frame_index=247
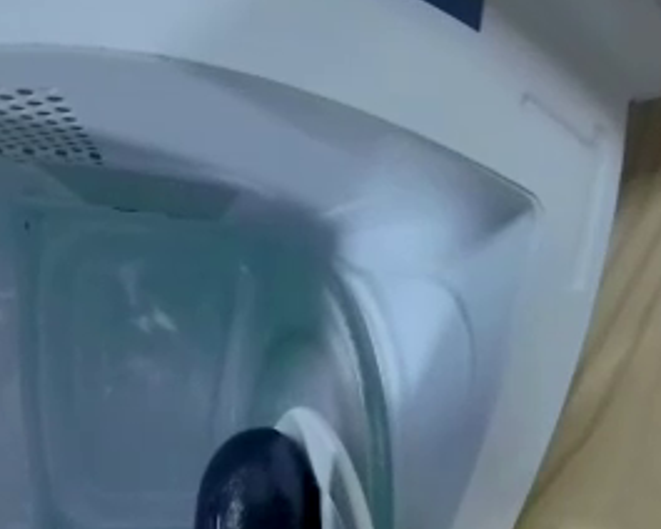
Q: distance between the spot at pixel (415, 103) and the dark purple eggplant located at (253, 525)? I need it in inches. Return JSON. {"estimate_in": 4.7}
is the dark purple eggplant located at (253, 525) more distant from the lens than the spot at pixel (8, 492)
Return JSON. {"estimate": false}
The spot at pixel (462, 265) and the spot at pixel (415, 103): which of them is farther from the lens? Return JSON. {"estimate": "spot at pixel (462, 265)"}
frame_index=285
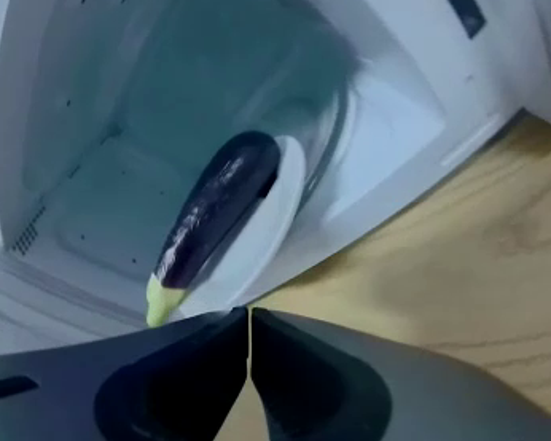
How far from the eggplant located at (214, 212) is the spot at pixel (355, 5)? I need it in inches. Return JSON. {"estimate_in": 5.4}
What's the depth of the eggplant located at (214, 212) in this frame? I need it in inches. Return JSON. {"estimate_in": 6.1}
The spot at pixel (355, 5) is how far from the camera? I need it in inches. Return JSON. {"estimate_in": 2.9}
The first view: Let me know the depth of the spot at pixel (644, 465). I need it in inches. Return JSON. {"estimate_in": 3.0}
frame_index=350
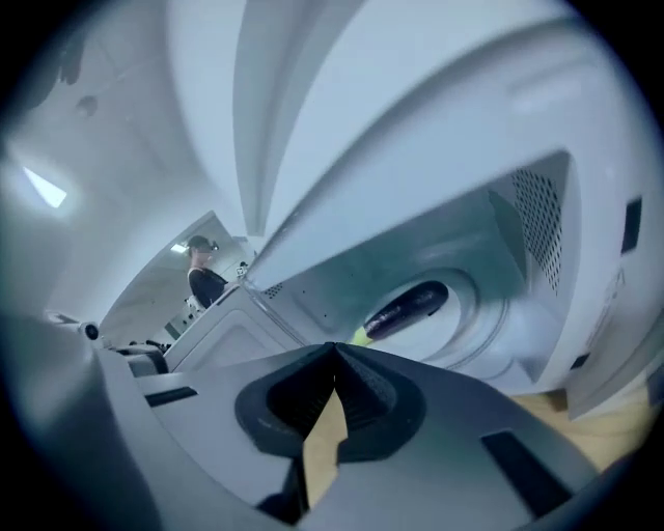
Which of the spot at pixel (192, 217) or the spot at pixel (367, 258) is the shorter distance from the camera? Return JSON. {"estimate": "spot at pixel (367, 258)"}
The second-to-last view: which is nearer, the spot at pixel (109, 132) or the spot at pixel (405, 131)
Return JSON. {"estimate": "spot at pixel (405, 131)"}
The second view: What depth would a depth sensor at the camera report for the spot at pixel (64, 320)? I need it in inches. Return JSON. {"estimate_in": 6.5}
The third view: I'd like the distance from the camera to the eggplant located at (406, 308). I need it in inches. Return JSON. {"estimate_in": 7.8}
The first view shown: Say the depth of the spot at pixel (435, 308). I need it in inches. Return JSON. {"estimate_in": 4.4}
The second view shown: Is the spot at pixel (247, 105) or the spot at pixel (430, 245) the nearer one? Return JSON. {"estimate": "spot at pixel (430, 245)"}
